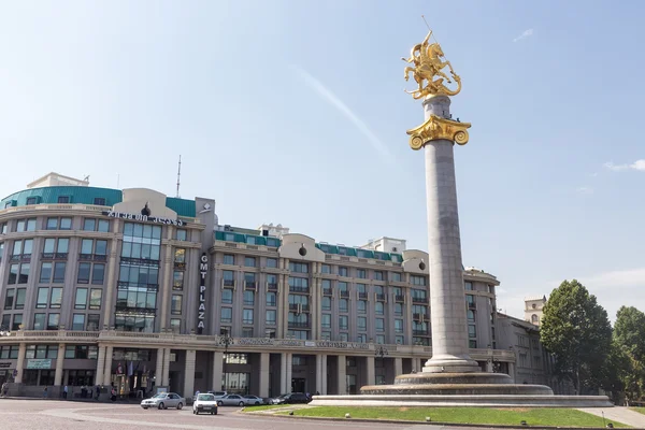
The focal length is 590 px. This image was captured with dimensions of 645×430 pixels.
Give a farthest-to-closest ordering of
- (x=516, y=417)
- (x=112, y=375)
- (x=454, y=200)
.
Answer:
(x=112, y=375) > (x=454, y=200) > (x=516, y=417)

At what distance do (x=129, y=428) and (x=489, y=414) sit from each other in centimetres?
1953

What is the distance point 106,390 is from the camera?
70.8 meters

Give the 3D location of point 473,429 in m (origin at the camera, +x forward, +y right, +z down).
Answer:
(30.95, 7.96, 11.31)

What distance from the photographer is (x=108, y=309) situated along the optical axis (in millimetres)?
76875

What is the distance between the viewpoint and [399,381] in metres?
44.4

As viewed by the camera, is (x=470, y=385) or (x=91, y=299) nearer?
(x=470, y=385)

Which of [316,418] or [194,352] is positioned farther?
[194,352]

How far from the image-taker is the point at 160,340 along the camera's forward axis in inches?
2972

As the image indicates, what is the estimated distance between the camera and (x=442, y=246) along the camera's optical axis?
44594 millimetres

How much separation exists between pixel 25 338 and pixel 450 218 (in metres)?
55.2

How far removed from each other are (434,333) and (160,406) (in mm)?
25461

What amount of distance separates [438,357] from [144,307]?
49.2m

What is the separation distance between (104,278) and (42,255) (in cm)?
870

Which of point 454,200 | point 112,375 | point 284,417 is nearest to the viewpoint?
point 284,417

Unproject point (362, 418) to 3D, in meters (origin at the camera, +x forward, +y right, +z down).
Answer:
(35.22, 2.42, 12.22)

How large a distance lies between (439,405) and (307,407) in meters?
10.3

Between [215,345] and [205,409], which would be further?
[215,345]

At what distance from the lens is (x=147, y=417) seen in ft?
124

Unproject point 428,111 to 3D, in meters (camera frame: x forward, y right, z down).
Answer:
(49.16, 8.86, -8.68)

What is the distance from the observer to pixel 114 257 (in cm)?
7894

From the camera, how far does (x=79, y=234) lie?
78.2 meters

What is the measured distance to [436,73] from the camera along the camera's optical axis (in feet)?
165
